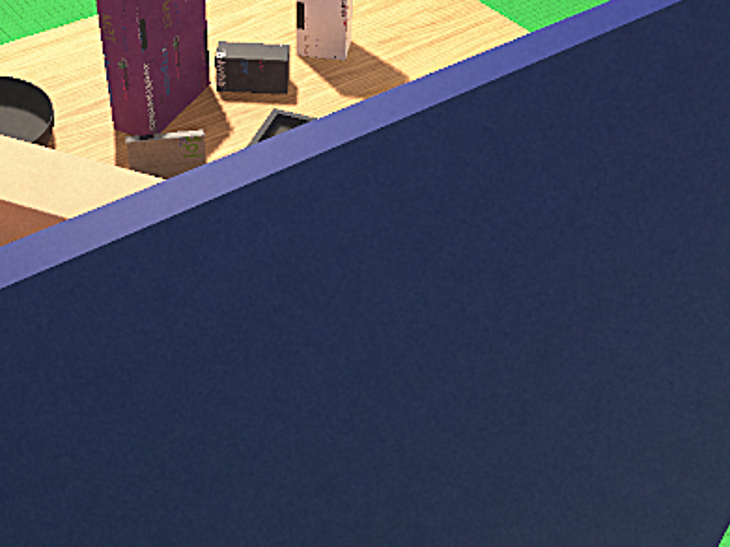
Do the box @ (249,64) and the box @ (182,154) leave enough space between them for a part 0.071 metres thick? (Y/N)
Y
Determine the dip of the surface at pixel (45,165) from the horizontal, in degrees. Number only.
0
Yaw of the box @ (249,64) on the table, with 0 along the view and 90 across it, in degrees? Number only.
89
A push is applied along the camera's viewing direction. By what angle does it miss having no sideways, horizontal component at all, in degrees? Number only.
47
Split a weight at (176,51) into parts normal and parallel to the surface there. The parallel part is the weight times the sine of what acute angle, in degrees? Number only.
90
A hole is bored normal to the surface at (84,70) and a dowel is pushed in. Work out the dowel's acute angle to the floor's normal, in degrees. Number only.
0
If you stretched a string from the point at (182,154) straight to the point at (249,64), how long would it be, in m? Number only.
0.156
